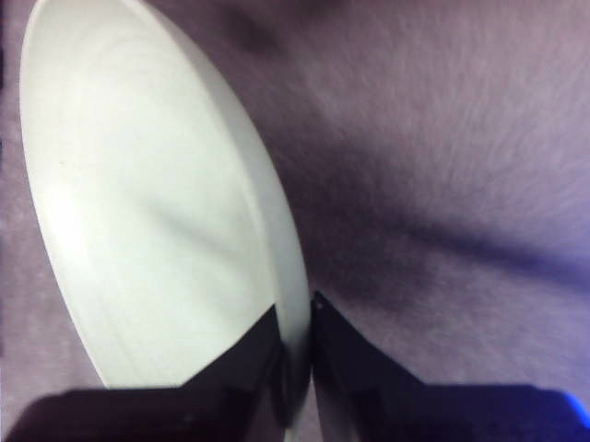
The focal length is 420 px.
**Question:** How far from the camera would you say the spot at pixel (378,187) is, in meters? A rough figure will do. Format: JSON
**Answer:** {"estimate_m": 0.16}

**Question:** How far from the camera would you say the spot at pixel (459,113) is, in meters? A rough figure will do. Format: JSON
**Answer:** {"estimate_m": 0.14}

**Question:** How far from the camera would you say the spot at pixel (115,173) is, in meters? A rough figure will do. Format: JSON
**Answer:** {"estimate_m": 0.19}

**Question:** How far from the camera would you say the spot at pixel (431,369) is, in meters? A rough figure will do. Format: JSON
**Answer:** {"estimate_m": 0.16}

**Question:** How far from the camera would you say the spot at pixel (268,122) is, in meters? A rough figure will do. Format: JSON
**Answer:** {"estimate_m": 0.18}

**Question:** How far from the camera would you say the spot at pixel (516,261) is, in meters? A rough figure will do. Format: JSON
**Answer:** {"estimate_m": 0.14}

